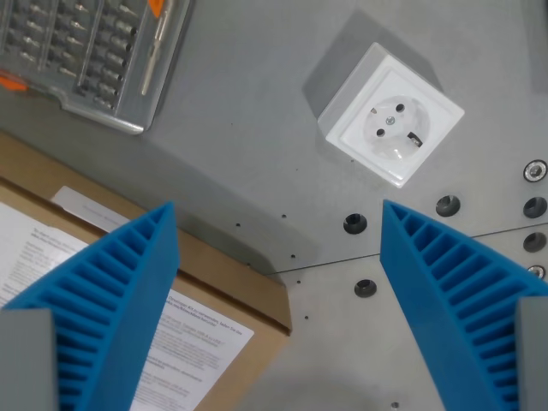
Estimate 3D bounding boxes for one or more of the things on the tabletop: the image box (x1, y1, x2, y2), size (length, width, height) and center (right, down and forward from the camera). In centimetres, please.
1. white power socket: [319, 43, 464, 188], [6.3, 6.2, 4.8], [7.1, -6.0, 33.7] cm

